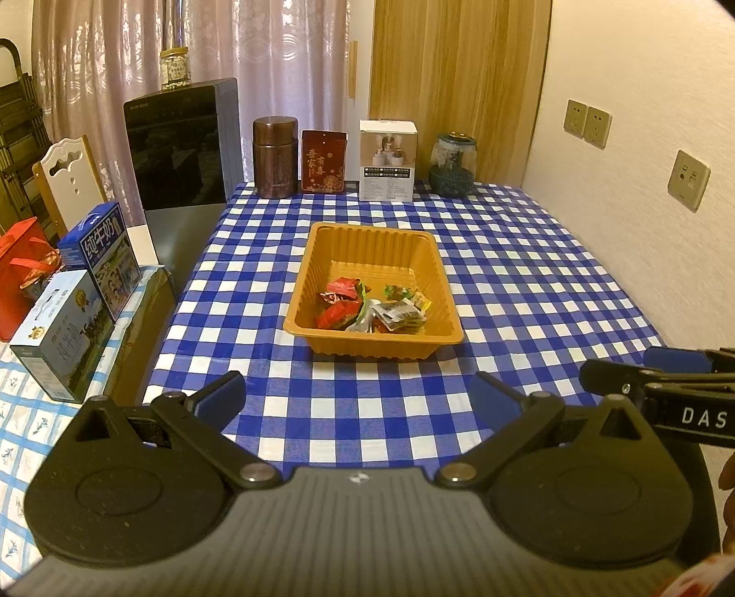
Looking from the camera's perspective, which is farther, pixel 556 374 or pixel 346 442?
pixel 556 374

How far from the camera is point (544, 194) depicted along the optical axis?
34.30 inches

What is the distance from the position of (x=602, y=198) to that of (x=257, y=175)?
837 millimetres

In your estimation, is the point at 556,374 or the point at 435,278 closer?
the point at 556,374

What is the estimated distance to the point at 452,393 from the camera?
40.1cm

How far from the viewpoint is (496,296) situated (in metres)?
0.556

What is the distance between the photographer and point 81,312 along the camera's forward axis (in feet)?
2.106

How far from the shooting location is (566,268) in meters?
0.638

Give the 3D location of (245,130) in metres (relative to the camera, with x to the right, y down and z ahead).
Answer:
(-0.573, -0.817, 1.558)

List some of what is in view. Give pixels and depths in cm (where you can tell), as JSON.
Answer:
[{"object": "glass jar", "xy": [453, 166]}, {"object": "red tin", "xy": [323, 161], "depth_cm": 78.9}, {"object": "white box", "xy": [388, 161], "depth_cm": 76.5}, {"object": "red bag", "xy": [21, 276]}, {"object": "orange plastic tray", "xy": [322, 257]}, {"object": "brown canister", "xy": [274, 156], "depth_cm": 75.5}]

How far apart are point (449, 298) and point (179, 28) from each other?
1768mm

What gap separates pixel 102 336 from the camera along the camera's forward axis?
730mm

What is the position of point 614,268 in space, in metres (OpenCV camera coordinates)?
(0.579, -0.048, 0.613)

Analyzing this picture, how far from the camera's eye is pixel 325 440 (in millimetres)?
346

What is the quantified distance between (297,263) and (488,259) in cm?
37.1

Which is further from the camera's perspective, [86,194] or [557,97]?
[86,194]

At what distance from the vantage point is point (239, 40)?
4.123 ft

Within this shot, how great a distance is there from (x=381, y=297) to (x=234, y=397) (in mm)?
437
